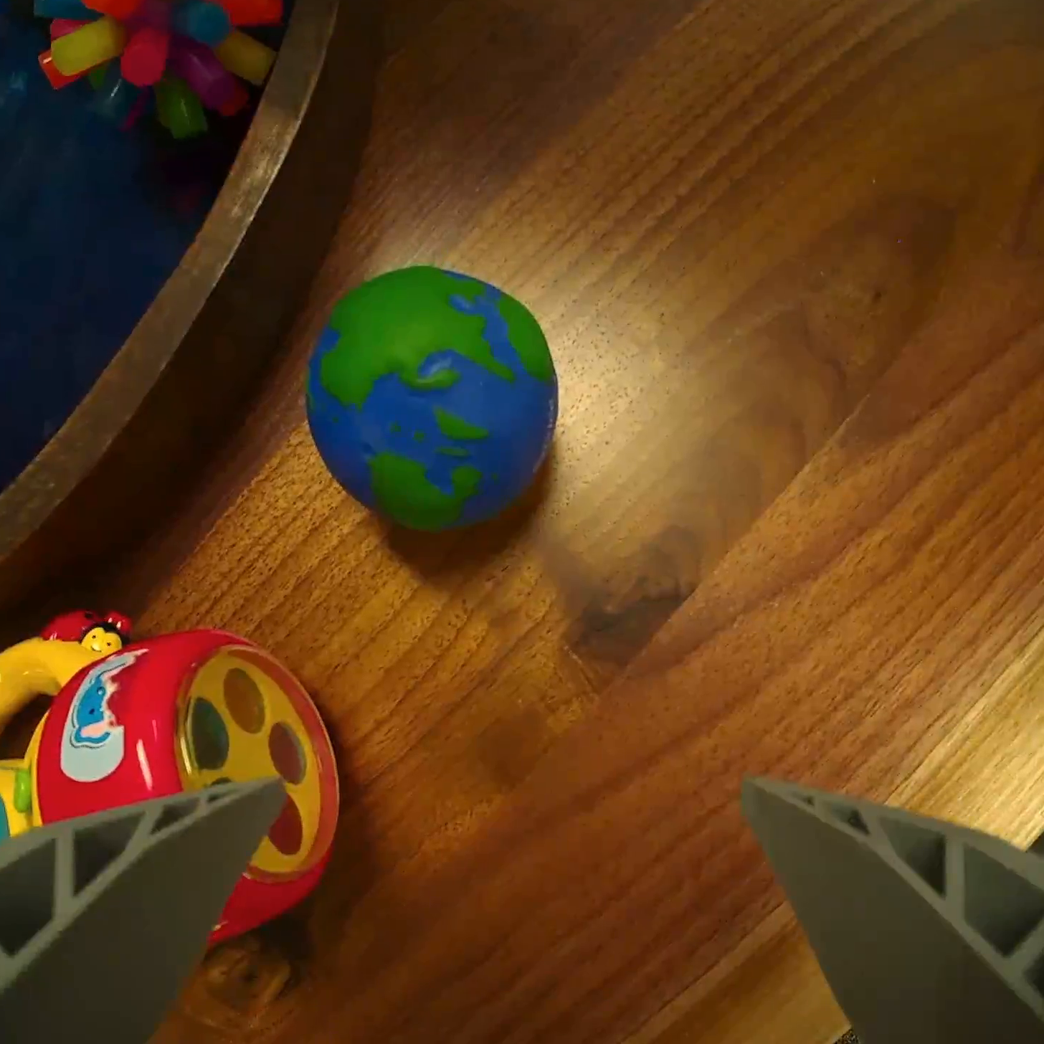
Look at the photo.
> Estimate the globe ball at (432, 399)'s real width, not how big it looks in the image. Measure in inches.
about 2.4 in
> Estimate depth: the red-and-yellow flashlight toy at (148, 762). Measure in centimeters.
about 13.9 cm
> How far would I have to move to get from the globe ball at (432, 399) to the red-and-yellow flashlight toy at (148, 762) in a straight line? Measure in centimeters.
about 9.7 cm
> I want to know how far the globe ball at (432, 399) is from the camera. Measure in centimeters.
about 14.9 cm
